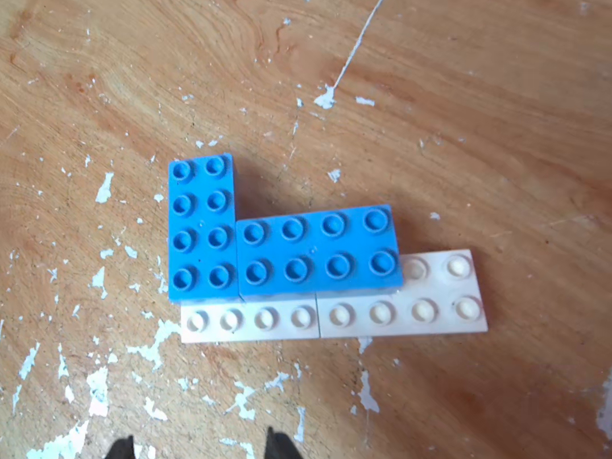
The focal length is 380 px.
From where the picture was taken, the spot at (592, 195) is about 22 cm away.
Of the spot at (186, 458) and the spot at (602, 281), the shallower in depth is the spot at (186, 458).
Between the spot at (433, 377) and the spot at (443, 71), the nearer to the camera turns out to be the spot at (433, 377).
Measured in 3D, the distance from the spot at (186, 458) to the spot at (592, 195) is 22 cm.
